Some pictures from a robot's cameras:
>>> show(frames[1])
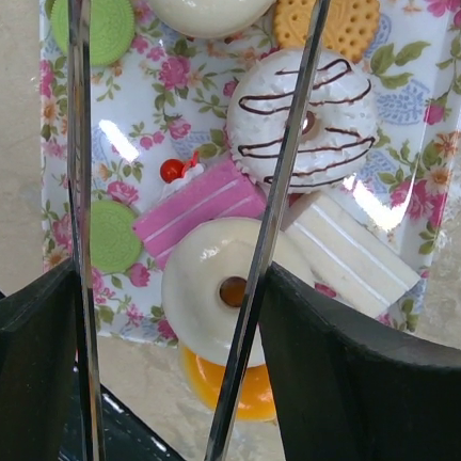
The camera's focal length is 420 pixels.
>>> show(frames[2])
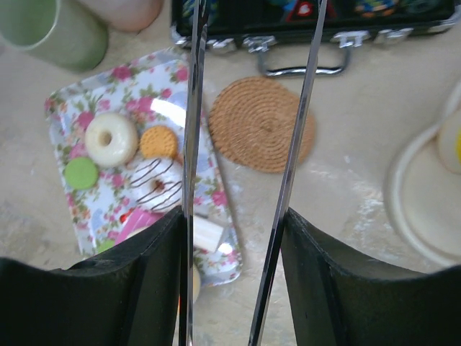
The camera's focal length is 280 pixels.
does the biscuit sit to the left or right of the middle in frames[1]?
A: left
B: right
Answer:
B: right
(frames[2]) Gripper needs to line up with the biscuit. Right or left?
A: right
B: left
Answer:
B: left
